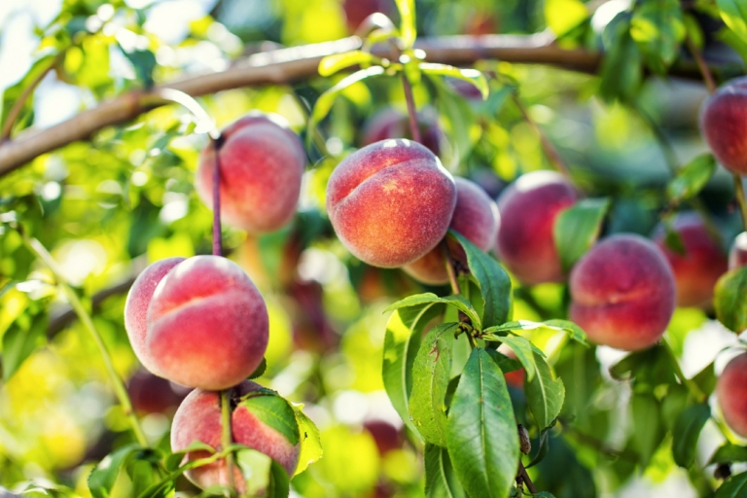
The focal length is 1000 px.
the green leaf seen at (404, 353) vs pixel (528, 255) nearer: the green leaf seen at (404, 353)
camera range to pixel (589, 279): 0.679 m
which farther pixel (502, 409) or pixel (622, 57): pixel (622, 57)
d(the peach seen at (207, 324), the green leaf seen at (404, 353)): 0.124 m
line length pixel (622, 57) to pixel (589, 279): 0.192 m
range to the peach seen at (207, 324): 0.488 m
